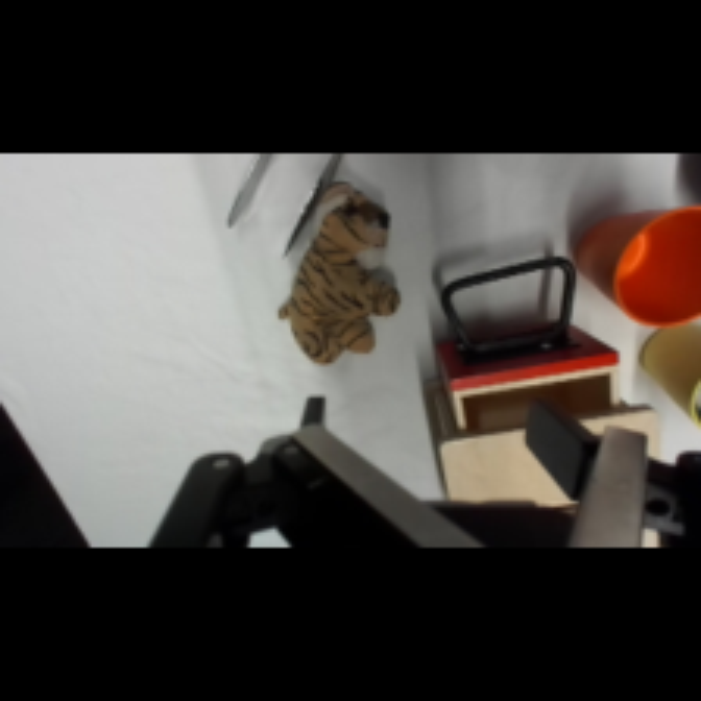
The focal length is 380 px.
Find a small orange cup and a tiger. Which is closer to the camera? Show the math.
Small orange cup: pixel (649, 264), depth ≈ 31.4 cm
Tiger: pixel (333, 301), depth ≈ 28.4 cm
Compare the depths: 28.4 < 31.4
Answer: tiger
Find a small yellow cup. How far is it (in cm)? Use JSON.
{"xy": [674, 355], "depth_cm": 31.6}
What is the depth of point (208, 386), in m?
0.405
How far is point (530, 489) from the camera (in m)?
0.293
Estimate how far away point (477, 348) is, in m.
0.312
